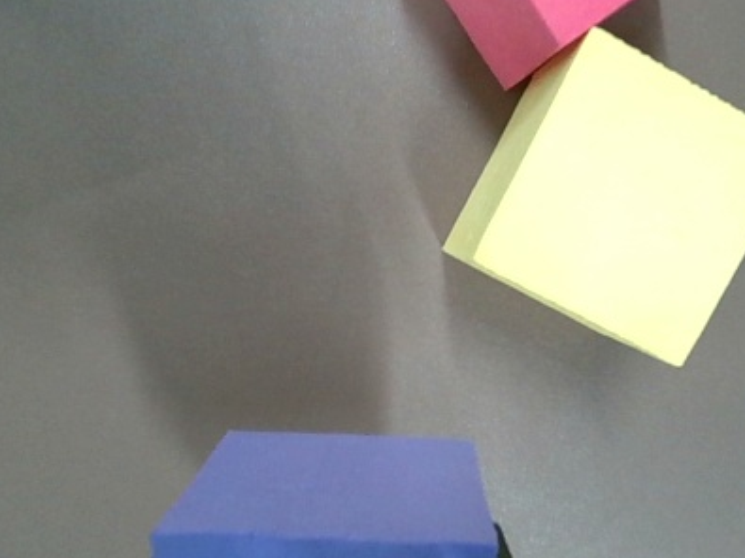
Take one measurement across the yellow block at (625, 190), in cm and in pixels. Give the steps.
Real size ≈ 6.3 cm
Opposite edges: (559, 310), (686, 81)
Size in pixels = √((686 − 559)² + (310 − 81)²) = 262 px
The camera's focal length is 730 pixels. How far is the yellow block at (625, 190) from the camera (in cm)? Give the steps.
Distance from the camera = focal length × real size ÷ size in pixels = 730 × 6.3 ÷ 262 = 17.6 cm
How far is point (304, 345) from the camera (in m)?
0.237
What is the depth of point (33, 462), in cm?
23.7
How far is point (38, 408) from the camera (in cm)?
23.5
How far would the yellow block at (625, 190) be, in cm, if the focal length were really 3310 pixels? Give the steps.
Distance from the camera = focal length × real size ÷ size in pixels = 3310 × 6.3 ÷ 262 = 79.6 cm
